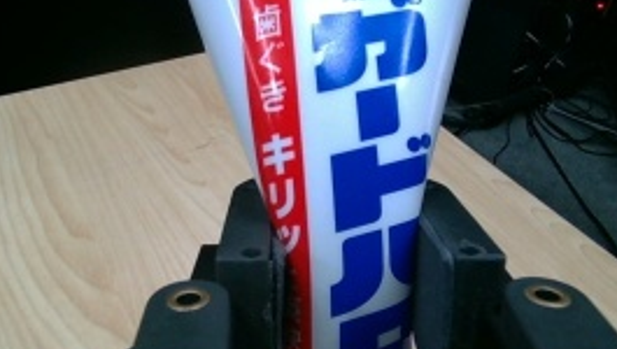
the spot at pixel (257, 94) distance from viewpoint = 7.6 cm
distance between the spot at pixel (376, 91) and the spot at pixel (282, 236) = 2.7 cm
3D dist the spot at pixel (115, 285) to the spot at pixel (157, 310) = 30.0 cm
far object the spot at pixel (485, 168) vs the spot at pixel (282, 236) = the spot at pixel (485, 168)
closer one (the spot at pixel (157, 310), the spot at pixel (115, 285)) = the spot at pixel (157, 310)
